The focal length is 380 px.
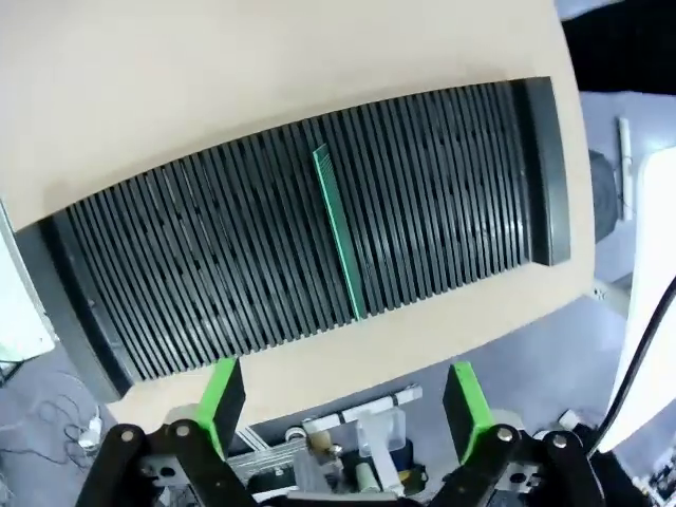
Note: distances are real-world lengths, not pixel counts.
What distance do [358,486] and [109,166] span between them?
65.91 inches

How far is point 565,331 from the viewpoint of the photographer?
5.350ft

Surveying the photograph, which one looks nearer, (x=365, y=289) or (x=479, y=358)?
(x=365, y=289)

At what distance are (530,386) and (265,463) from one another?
1342mm

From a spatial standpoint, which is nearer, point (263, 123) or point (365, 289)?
point (263, 123)

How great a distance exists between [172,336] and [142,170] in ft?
0.48

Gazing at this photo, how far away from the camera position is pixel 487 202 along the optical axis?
322 mm

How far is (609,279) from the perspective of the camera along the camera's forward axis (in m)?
1.58

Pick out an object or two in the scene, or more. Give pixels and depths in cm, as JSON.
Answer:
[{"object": "rack", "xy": [212, 265], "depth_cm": 29.4}]

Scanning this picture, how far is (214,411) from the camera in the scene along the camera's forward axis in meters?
0.10

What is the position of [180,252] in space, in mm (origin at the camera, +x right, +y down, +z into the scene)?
(-127, -8, 287)

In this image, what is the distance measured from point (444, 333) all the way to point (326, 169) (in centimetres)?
21.1

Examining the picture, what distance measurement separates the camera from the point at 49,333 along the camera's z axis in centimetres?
42.5

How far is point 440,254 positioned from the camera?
32.9cm

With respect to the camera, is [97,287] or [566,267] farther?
[566,267]

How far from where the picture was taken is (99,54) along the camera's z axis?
0.24 metres

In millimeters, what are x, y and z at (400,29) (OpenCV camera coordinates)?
(54, -203, 281)

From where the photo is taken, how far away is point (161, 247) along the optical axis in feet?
0.93
